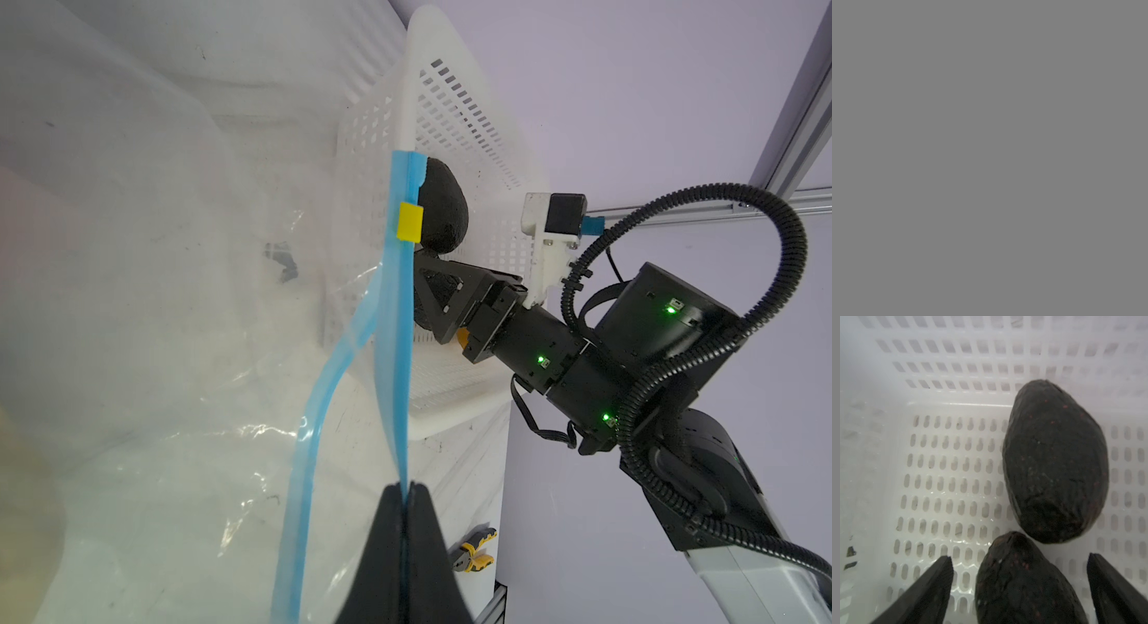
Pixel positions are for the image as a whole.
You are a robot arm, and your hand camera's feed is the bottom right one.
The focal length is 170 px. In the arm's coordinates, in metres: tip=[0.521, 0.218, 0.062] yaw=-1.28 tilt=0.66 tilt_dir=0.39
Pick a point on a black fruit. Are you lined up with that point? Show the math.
Black fruit: pixel (1022, 588)
Spot straight below the gripper: (1015, 563)
Gap right in the picture ~ 0.005 m
Gap up in the picture ~ -0.006 m
Picture right, in the arm's axes = (cos(yaw), sin(yaw)) = (cos(-1.28), sin(-1.28)) = (0.287, -0.958)
Picture up, in the arm's axes = (-sin(yaw), cos(yaw)) = (0.958, 0.287)
Move = gap right * picture right + gap up * picture up = 0.005 * (0.287, -0.958) + (-0.006) * (0.958, 0.287) = (-0.004, -0.007) m
Goal = tip + move = (0.521, 0.218) + (-0.004, -0.007) = (0.517, 0.211) m
Length of the move = sqrt((-0.004)**2 + (-0.007)**2) = 0.008 m
Lined up (within 0.02 m)? 0.008 < 0.02, so yes
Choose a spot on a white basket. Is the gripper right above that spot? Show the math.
White basket: pixel (947, 475)
Spot straight below the gripper: (1015, 563)
Gap right in the picture ~ -0.058 m
Gap up in the picture ~ 0.051 m
Picture right, in the arm's axes = (cos(yaw), sin(yaw)) = (cos(-1.28), sin(-1.28)) = (0.287, -0.958)
Picture up, in the arm's axes = (-sin(yaw), cos(yaw)) = (0.958, 0.287)
Move = gap right * picture right + gap up * picture up = -0.058 * (0.287, -0.958) + 0.051 * (0.958, 0.287) = (0.032, 0.070) m
Goal = tip + move = (0.521, 0.218) + (0.032, 0.070) = (0.553, 0.288) m
Length of the move = sqrt(0.032**2 + 0.070**2) = 0.077 m
Lined up (within 0.02 m)? 0.077 >= 0.02, so no
